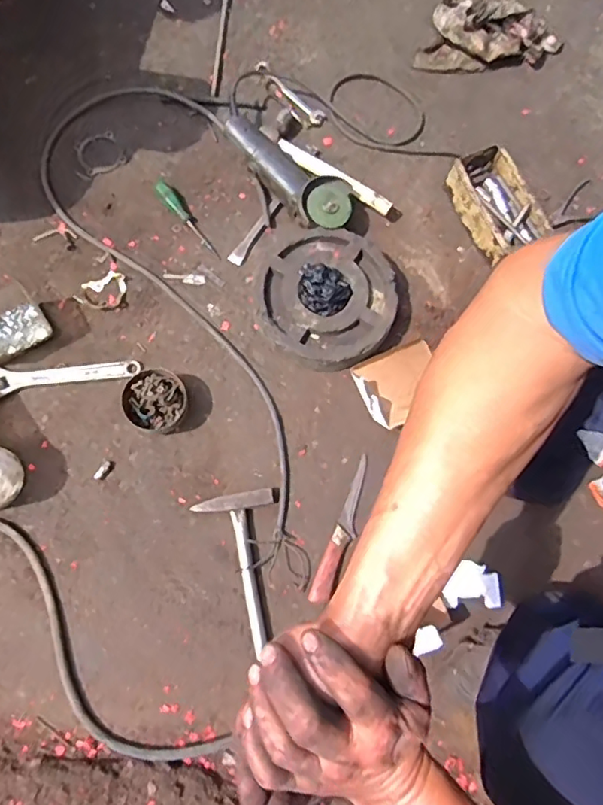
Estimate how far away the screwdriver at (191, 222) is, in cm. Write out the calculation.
Edge pixels: (155, 190), (220, 256)
Physical span parallel to the image plane ≈ 17.2 cm
Span in the image = sqrt((220 - 155)^2 + (256 - 190)^2) = 93 px
Focal length ≈ 570 px
Depth = focal length * physical span / span in the image = 570 * 17.2 / 93 = 105.4 cm
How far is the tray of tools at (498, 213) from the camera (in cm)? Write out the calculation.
Edge pixels: (466, 156), (520, 247)
Physical span parallel to the image plane ≈ 19.4 cm
Span in the image = sqrt((520 - 466)^2 + (247 - 156)^2) = 106 px
Depth = focal length * physical span / span in the image = 570 * 19.4 / 106 = 104.3 cm
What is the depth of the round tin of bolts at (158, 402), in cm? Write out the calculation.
Edge pixels: (121, 401), (188, 401)
Physical span parallel to the image plane ≈ 11.1 cm
Span in the image = 188 - 121 = 67 px
Depth = focal length * physical span / span in the image = 570 * 11.1 / 67 = 94.4 cm
